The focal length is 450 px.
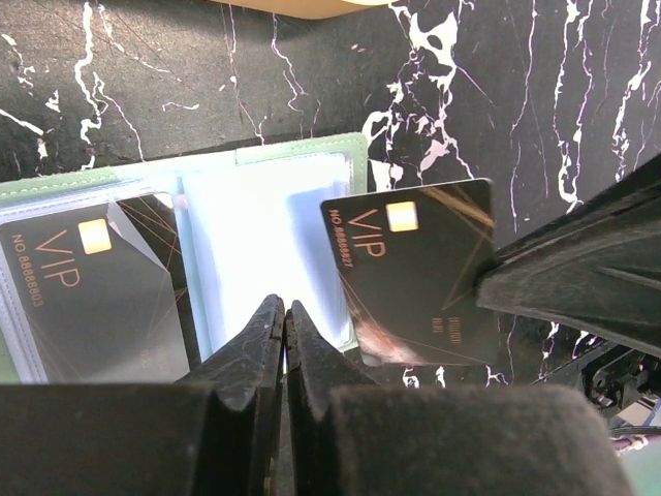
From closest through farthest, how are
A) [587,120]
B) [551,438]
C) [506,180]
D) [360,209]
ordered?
[551,438], [360,209], [506,180], [587,120]

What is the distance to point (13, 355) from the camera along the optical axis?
0.140 metres

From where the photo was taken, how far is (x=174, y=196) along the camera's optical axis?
15.5cm

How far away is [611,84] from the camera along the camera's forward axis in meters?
0.281

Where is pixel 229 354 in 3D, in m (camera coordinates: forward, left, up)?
(0.090, 0.021, -0.022)

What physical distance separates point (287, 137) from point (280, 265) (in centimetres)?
5.2

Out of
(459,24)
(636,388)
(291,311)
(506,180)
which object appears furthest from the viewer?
(636,388)

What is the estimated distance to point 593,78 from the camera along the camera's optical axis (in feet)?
0.885

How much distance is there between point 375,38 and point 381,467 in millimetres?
189

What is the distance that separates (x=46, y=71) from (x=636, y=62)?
12.56 inches

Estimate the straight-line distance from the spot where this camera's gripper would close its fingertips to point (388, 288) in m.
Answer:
0.039

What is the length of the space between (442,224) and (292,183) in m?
0.063

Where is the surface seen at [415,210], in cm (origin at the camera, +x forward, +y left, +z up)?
(14.6, -2.7, 1.2)

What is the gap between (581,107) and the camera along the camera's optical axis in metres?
0.273

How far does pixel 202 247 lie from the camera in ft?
0.539

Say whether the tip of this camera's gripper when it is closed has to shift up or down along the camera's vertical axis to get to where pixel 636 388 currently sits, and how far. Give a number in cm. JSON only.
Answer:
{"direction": "down", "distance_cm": 10.4}

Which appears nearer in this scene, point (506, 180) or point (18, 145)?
point (18, 145)

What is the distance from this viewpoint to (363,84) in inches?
7.53

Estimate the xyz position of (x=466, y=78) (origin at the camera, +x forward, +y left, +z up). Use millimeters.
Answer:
(220, -64, 81)

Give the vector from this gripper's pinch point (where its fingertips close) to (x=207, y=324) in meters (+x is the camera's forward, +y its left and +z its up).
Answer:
(0.026, 0.033, -0.012)

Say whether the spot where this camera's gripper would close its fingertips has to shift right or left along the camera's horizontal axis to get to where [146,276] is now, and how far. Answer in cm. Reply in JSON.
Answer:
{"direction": "left", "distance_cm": 5.0}

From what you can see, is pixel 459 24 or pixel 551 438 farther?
pixel 459 24

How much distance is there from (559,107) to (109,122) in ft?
0.776

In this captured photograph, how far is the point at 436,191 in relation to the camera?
0.142 metres

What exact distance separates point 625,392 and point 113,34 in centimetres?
45.7

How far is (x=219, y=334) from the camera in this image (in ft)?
0.585

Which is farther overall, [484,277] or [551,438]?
[484,277]
